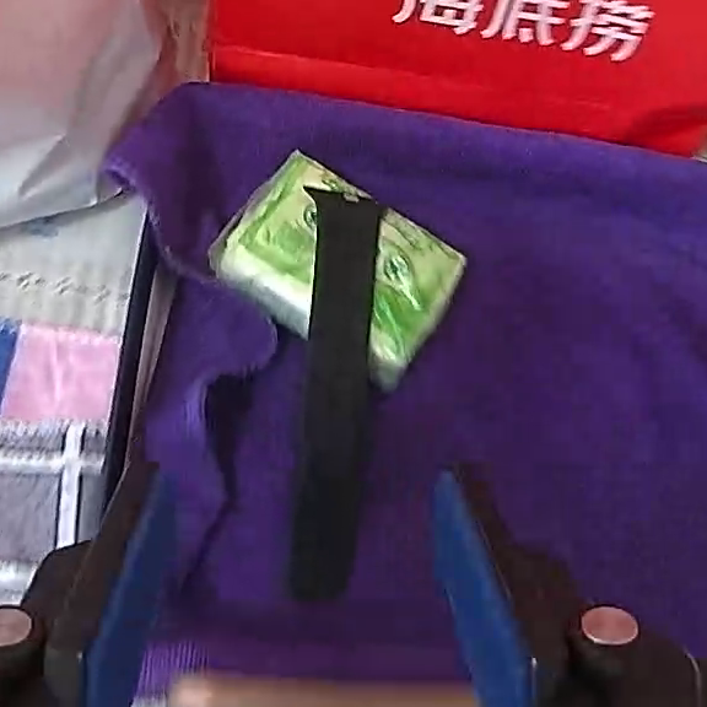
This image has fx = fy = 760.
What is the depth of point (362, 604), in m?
0.220
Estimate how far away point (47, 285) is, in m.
0.270
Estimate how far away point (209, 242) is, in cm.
26.7
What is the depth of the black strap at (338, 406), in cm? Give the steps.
Physical size ≈ 13.4 cm
Edges: (322, 602), (355, 201)
Size in the image = √((355 - 322)² + (602 - 201)²) = 402 px
Depth = focal length · physical size / size in the image = 760 · 13.4 / 402 = 25.3 cm
